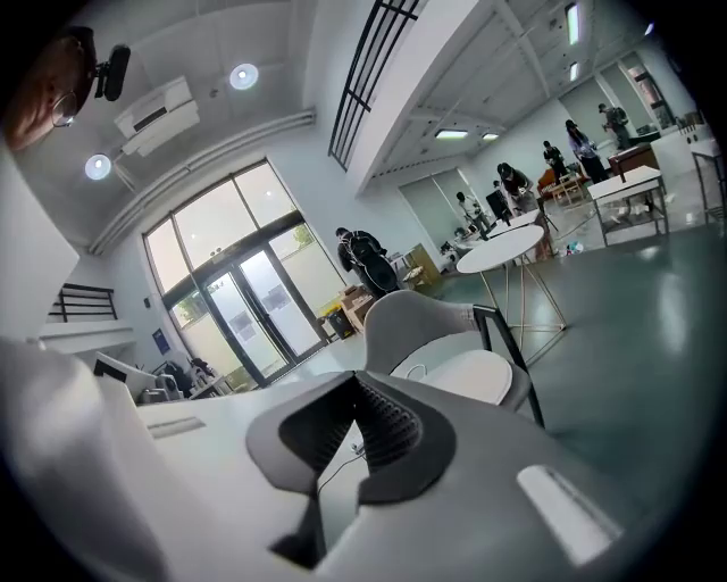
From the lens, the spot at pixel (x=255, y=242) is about 305 cm away.
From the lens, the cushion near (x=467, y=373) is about 50 cm away.
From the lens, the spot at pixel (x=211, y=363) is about 259 cm away.
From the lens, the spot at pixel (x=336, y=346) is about 295 cm away.
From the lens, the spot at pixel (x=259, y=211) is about 312 cm away.
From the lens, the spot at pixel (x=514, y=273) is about 165 cm away.
